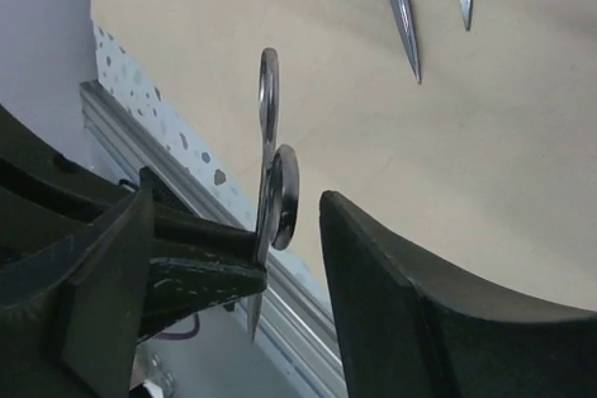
Q1. Give the horizontal offset in the image from the fingertips to the scissors at (285,184).
A1. Right 14 mm

